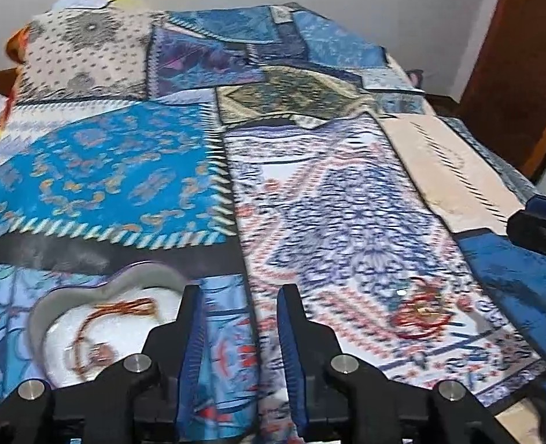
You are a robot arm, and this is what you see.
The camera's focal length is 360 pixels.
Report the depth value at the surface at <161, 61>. It's roughly 21.9in from the lens.
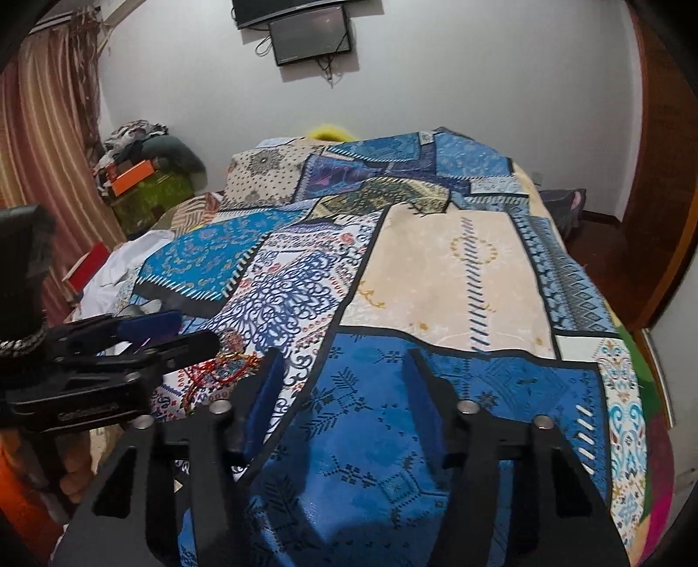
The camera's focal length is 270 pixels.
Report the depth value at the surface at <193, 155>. It's roughly 55.0in from the lens.
